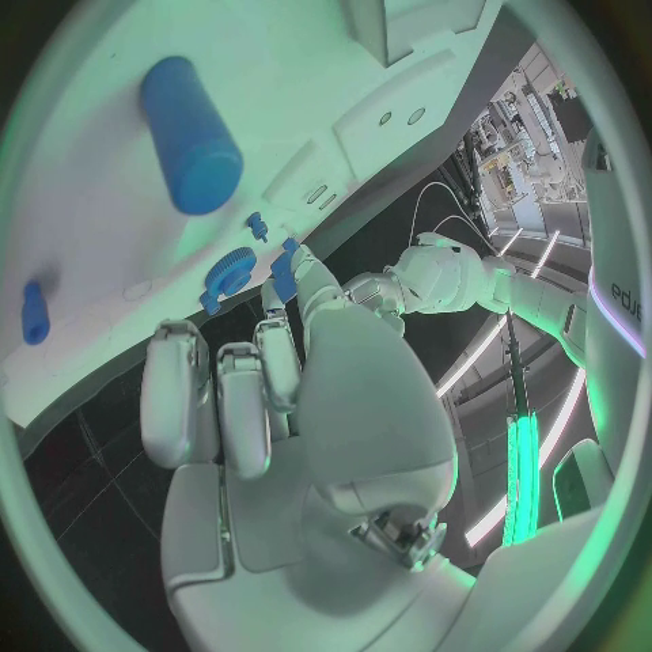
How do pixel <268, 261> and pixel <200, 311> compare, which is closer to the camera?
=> pixel <200, 311>
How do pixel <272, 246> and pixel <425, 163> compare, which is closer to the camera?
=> pixel <272, 246>
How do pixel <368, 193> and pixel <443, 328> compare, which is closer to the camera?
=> pixel <368, 193>
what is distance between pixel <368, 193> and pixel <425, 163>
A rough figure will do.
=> ~20 cm
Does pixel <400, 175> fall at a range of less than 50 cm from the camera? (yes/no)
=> yes
